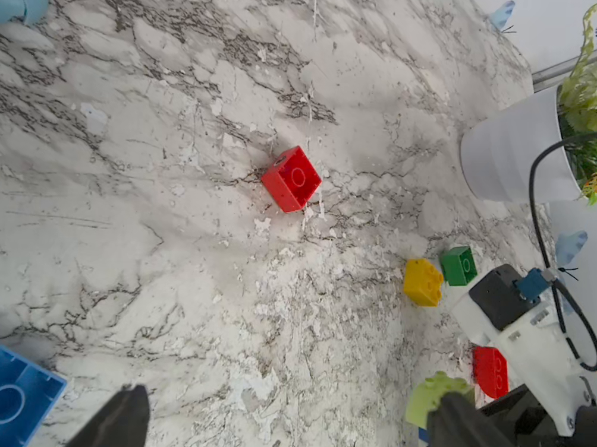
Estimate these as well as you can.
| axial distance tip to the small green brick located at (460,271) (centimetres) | 26.8 |
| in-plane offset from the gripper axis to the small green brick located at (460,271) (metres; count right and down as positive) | 0.182, 0.178 |
